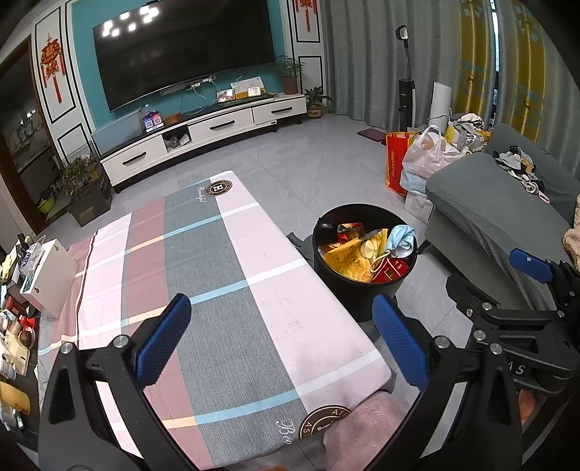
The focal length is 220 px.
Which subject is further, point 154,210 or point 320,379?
point 154,210

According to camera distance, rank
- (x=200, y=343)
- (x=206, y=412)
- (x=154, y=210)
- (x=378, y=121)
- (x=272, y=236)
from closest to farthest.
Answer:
(x=206, y=412) < (x=200, y=343) < (x=272, y=236) < (x=154, y=210) < (x=378, y=121)

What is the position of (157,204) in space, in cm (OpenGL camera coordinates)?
(-37.9, 8.6, -60.4)

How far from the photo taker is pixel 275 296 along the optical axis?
1.188 ft

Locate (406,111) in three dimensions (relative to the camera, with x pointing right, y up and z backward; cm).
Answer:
(101.6, 98.7, -141.0)

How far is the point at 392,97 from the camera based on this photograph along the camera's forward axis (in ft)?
5.58

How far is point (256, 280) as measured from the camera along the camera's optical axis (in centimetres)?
38.9

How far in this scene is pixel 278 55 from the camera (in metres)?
1.81

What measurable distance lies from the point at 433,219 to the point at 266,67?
2.16 metres

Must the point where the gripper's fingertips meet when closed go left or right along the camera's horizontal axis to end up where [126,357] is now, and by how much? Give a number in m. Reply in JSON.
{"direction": "left", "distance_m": 0.058}

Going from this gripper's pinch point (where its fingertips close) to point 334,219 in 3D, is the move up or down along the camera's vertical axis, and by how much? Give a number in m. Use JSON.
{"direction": "up", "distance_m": 0.065}

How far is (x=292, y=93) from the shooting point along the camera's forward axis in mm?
2071

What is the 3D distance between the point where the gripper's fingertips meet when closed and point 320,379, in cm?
21.7

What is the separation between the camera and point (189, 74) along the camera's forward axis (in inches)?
60.56

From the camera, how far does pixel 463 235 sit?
1.975ft

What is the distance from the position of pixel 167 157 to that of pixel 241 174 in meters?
0.78

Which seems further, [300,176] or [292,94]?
[292,94]

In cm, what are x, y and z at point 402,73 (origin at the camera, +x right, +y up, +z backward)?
(111.5, 146.2, -142.5)

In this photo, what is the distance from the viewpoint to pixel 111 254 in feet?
1.54

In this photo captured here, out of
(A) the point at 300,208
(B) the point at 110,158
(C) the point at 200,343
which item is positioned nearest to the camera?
(C) the point at 200,343

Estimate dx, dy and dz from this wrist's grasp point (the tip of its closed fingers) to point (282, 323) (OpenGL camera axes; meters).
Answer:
(0.002, -0.106, -0.196)

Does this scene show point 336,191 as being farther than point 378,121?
No

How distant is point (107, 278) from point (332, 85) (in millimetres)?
2851

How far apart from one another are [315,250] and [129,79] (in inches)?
84.73

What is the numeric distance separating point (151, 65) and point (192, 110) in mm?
654

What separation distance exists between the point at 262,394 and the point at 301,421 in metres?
0.07

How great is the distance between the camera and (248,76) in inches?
72.90
